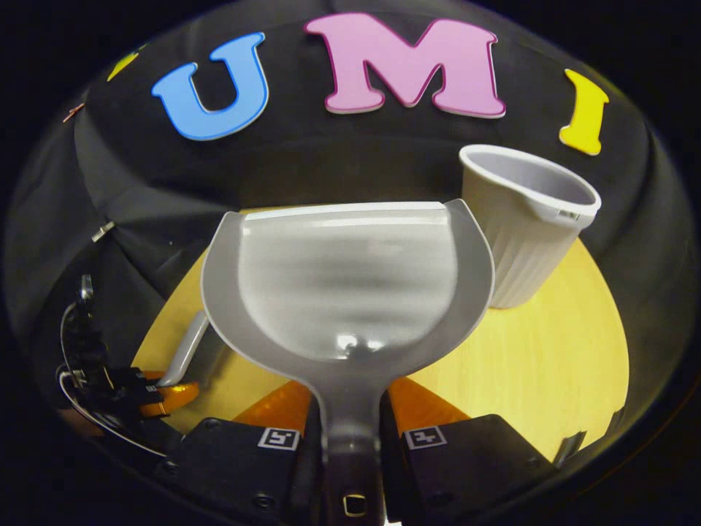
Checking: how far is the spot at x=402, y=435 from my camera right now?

I'd estimate 0.062 m.

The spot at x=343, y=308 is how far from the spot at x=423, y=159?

About 0.464 m, straight-line.

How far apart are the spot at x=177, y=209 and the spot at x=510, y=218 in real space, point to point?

About 0.923 m, straight-line.

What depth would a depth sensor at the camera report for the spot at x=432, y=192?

Around 0.551 m.

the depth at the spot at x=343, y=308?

That's 0.159 m.

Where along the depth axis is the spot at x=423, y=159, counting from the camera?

It's about 0.465 m away.

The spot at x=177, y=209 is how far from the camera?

0.646 m.

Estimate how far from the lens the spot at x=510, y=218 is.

Depth: 0.219 m.

